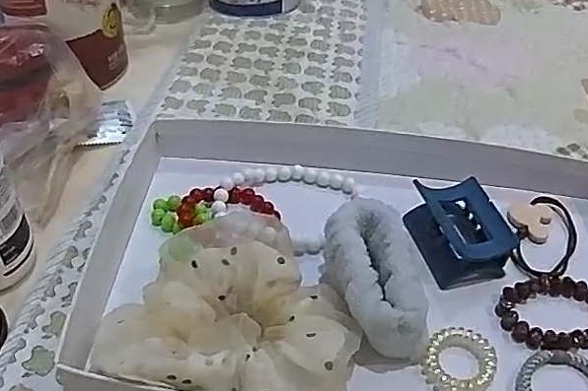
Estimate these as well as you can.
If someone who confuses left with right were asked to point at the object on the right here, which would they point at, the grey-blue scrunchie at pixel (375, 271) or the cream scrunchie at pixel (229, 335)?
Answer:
the cream scrunchie
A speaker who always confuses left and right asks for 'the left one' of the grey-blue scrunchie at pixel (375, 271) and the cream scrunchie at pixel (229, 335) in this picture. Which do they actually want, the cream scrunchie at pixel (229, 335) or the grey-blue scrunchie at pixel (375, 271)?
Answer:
the grey-blue scrunchie
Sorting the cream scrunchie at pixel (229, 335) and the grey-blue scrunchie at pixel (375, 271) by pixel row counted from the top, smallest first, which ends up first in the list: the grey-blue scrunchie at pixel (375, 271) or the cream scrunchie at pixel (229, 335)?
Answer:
the grey-blue scrunchie
